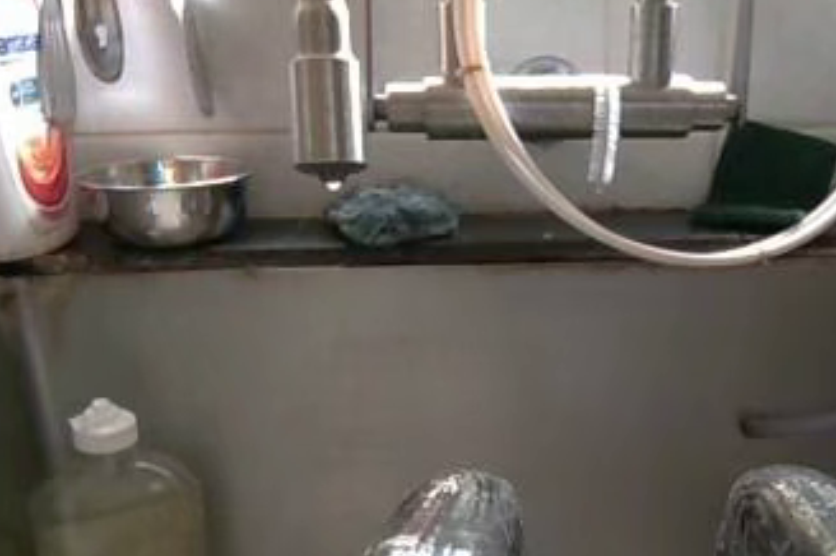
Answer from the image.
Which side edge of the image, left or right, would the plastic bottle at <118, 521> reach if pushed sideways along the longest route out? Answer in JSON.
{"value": "right"}
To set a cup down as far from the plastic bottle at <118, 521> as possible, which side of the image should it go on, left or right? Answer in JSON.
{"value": "right"}
